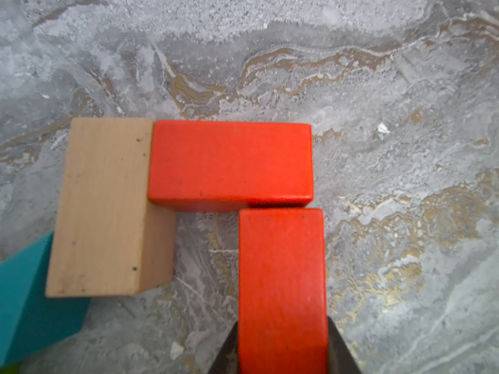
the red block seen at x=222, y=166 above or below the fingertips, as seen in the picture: above
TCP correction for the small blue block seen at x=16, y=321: left: 8.2 cm; up: 2.5 cm
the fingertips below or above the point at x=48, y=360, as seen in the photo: above
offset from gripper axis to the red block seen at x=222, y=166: left: 2.2 cm; up: 6.1 cm
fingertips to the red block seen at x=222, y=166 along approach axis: 1.6 cm
